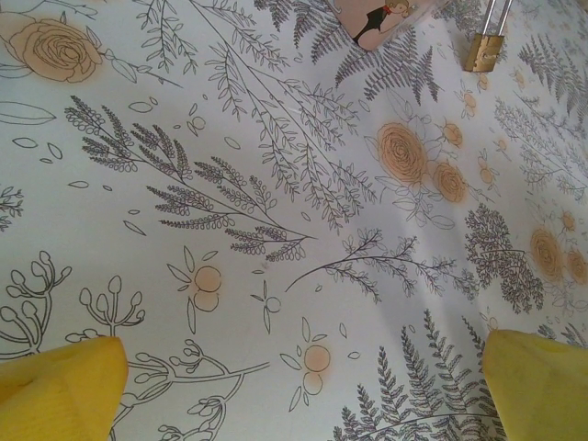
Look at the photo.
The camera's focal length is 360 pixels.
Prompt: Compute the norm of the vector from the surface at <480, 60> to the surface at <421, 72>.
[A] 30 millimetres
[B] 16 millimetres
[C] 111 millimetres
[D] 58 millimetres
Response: [D] 58 millimetres

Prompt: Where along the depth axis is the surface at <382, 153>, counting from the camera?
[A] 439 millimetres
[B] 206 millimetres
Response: [B] 206 millimetres

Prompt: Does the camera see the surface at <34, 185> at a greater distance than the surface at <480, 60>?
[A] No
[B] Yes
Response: [A] No

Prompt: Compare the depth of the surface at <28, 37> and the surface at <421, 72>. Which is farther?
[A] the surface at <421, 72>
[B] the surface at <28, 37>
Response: [A] the surface at <421, 72>

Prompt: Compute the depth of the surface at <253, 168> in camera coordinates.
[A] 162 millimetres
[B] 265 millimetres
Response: [A] 162 millimetres

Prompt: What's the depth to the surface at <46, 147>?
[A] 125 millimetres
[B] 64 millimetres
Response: [A] 125 millimetres

